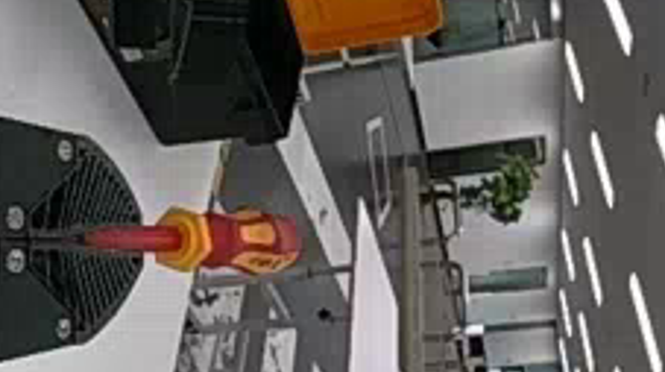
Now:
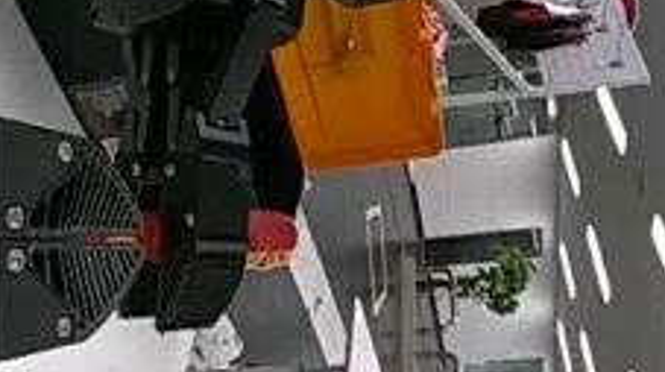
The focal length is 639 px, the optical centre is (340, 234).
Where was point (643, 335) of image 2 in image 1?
[645, 238]
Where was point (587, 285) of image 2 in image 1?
[590, 191]
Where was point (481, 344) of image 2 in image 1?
[486, 254]
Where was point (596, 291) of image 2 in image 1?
[599, 196]
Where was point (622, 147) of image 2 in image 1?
[627, 43]
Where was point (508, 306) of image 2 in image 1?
[511, 214]
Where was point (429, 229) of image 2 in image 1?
[430, 142]
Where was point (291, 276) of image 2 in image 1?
[295, 189]
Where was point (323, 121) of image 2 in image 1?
[320, 1]
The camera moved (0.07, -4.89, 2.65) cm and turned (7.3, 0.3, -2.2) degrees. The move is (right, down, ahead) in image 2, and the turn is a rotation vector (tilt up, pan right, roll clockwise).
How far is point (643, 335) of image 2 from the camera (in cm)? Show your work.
In image 1: (645, 238)
Lens distortion: small
With the camera's turn undone = (645, 238) rotated by (-7.3, -0.3, 2.2) degrees = (642, 332)
Shift in y = 332 - 335 = -3 px, too small to triangulate
Depth by eye ≈ 662.1 cm
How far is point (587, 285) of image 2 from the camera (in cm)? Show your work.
In image 1: (590, 191)
Lens distortion: small
With the camera's turn undone = (590, 191) rotated by (-7.3, -0.3, 2.2) degrees = (586, 282)
Shift in y = 282 - 285 = -3 px, too small to triangulate
Depth by eye ≈ 928.2 cm
